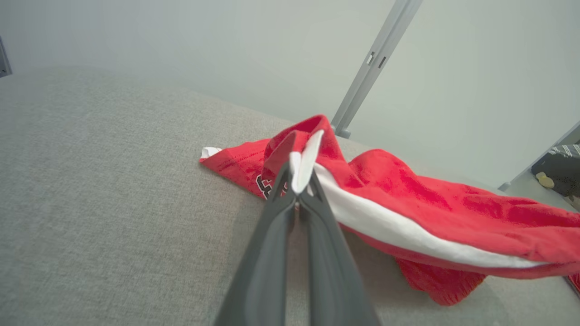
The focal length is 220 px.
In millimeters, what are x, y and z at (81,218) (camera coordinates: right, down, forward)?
(-146, 42, 148)

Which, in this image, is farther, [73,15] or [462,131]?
[462,131]

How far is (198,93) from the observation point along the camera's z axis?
0.36 metres

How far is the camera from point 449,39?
607 millimetres

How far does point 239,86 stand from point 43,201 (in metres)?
0.53

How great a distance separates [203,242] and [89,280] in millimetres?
68

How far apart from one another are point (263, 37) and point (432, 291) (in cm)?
58.3

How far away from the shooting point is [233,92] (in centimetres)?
62.8

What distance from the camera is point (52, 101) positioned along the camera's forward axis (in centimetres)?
22.3

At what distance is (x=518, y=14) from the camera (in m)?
0.57

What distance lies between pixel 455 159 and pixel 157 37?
1.08m

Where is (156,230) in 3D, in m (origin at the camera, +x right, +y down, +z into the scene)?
(-0.099, 0.053, 0.161)

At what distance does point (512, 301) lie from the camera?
24.2 cm

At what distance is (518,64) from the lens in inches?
26.14

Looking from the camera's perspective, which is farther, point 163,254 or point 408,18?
point 408,18

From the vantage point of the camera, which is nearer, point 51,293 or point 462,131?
point 51,293

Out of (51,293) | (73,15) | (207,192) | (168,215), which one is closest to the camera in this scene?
(51,293)

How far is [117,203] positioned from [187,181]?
0.180 ft

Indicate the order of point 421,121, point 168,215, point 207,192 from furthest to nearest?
point 421,121
point 207,192
point 168,215

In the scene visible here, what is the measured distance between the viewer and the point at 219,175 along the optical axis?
0.733ft

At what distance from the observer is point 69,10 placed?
454 mm

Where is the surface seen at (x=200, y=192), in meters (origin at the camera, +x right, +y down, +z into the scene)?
(-0.080, 0.031, 0.199)

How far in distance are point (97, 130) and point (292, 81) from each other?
497 millimetres
